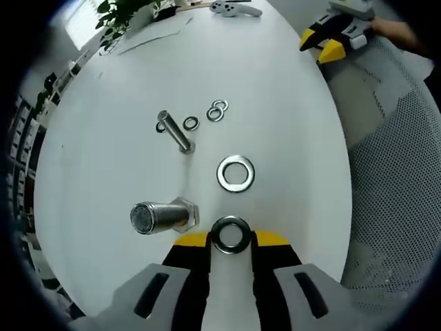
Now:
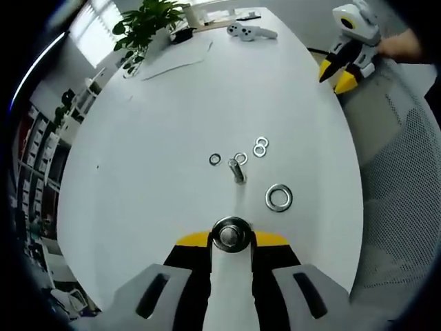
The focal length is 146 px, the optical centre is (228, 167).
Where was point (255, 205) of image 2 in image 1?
[205, 184]
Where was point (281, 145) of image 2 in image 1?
[245, 109]
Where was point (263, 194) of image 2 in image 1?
[215, 167]
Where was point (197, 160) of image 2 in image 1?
[145, 127]
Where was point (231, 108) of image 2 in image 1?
[192, 72]
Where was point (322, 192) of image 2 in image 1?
[297, 170]
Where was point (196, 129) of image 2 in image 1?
[151, 94]
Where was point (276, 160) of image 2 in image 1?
[237, 126]
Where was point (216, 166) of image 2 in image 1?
[163, 133]
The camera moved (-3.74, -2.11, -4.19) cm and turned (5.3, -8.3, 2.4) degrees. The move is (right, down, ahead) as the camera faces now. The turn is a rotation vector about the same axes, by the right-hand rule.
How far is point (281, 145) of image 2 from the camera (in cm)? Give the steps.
Same point in image 1: (245, 109)
Lens distortion: too large to triangulate
Estimated depth ≈ 20.2 cm
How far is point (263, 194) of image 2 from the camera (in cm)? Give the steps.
Same point in image 1: (215, 167)
Lens distortion: small
With the camera's turn undone = (215, 167) rotated by (-5.3, 8.3, -2.4) degrees = (236, 181)
Disparity in x = 236 − 263 = -27 px
Pixels from centre = 236 − 228 = 8 px
Depth = (focal length × move right − pixels from centre × move ahead) ÷ disparity = (146 × (-3.74) − 8 × (-4.19)) ÷ (-27) = (-546.04 − (-33.52)) ÷ (-27) = -512.52 ÷ (-27) = 19.0 cm
